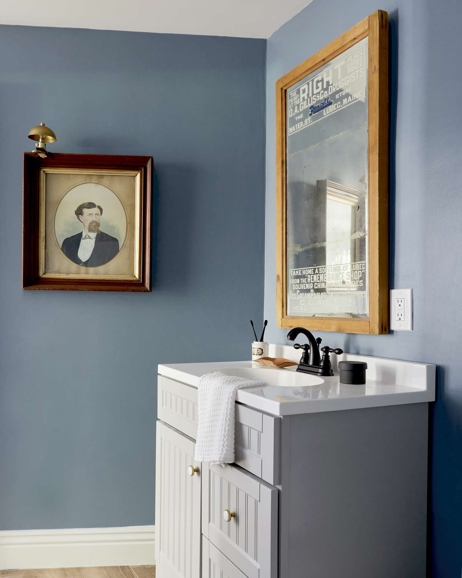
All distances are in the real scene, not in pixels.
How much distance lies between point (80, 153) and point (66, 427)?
47.8 inches

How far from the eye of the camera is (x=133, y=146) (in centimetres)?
232

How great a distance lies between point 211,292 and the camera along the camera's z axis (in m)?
2.37

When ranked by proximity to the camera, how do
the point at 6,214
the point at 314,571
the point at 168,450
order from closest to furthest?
the point at 314,571 < the point at 168,450 < the point at 6,214

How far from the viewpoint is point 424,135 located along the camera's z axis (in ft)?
4.72

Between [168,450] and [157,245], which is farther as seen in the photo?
[157,245]

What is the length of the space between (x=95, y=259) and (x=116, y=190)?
0.32m

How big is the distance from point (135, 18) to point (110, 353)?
1.47 metres

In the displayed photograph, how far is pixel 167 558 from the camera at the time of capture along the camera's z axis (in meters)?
1.83

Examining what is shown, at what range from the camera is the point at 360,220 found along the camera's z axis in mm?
1643

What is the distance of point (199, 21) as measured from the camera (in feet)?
7.33

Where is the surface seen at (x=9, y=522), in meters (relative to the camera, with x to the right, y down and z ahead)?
(-0.95, 1.00, 2.19)

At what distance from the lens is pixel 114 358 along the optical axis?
2.29 m

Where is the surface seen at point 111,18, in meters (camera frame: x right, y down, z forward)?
(-0.51, -1.17, 2.21)

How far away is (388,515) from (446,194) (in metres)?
0.84

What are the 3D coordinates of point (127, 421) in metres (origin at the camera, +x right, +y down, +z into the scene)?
(-0.46, 0.60, 2.29)

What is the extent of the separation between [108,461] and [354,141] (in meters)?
1.67

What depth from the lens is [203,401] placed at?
4.83ft

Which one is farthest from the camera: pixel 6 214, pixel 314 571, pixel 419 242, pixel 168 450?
pixel 6 214

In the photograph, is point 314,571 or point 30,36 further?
point 30,36

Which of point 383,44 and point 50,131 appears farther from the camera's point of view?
point 50,131

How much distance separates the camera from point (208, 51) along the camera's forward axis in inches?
93.2

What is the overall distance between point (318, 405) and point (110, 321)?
1328 mm
